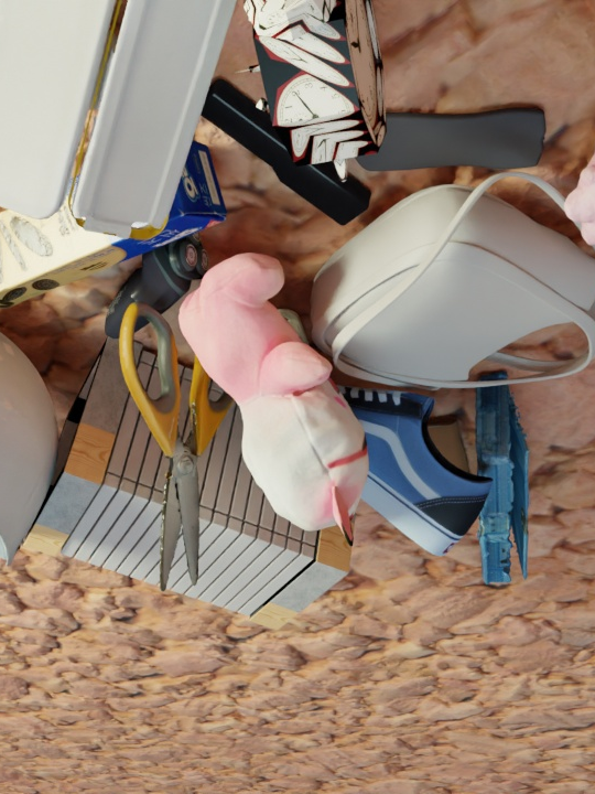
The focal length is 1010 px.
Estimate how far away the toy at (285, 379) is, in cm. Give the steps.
Edges: (215, 265), (351, 539)
Physical size parallel to the image plane ≈ 22.1 cm
Apparent size = sqrt((351 - 215)^2 + (539 - 265)^2) = 306 px
Distance from the camera = focal length * physical size / apparent size = 1010 * 22.1 / 306 = 72.9 cm
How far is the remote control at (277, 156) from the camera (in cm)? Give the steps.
Edges: (206, 95), (362, 212)
Physical size parallel to the image plane ≈ 13.0 cm
Apparent size = sqrt((362 - 206)^2 + (212 - 95)^2) = 195 px
Distance from the camera = focal length * physical size / apparent size = 1010 * 13.0 / 195 = 67.3 cm
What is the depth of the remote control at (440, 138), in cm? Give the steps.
Edges: (356, 158), (542, 148)
Physical size parallel to the image plane ≈ 12.0 cm
Apparent size = sqrt((542 - 356)^2 + (158 - 148)^2) = 186 px
Distance from the camera = focal length * physical size / apparent size = 1010 * 12.0 / 186 = 65.2 cm
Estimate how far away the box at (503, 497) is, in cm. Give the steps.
Edges: (500, 384), (507, 584)
Physical size parallel to the image plane ≈ 18.0 cm
Apparent size = sqrt((507 - 500)^2 + (584 - 384)^2) = 200 px
Distance from the camera = focal length * physical size / apparent size = 1010 * 18.0 / 200 = 90.9 cm
